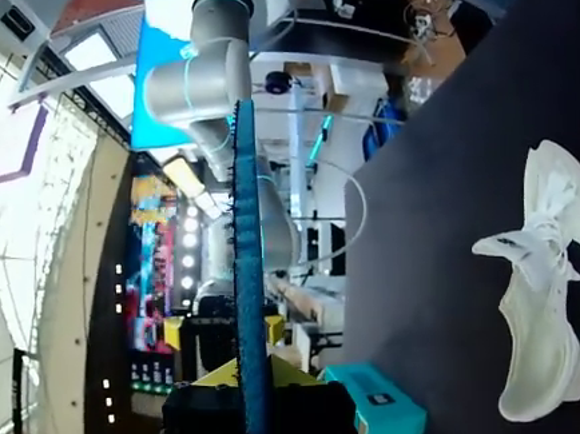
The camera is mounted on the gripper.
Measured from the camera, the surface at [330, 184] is 4338 mm away.
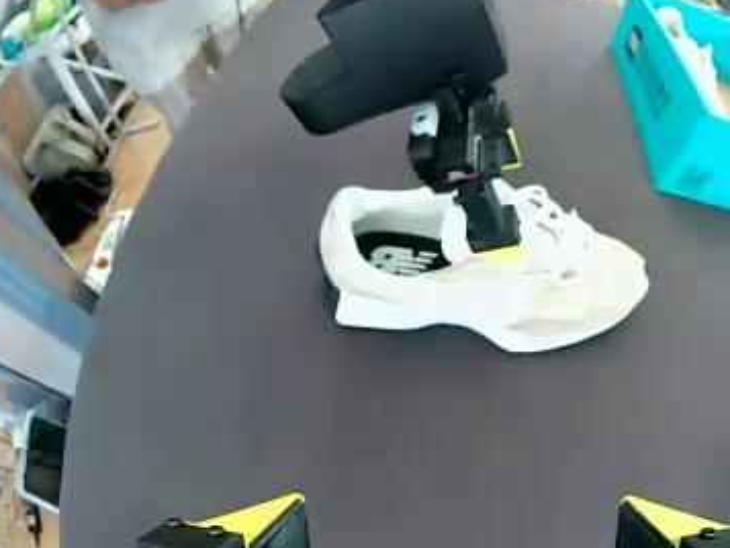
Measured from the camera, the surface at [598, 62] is 571 mm away.
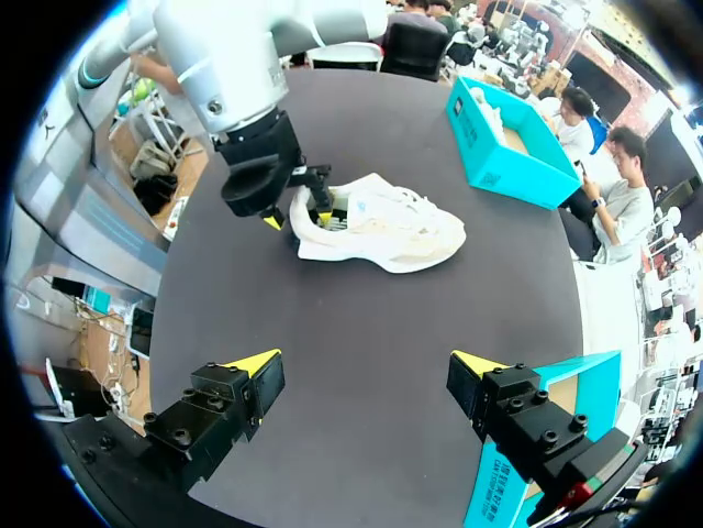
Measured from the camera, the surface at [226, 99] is 127 mm away.
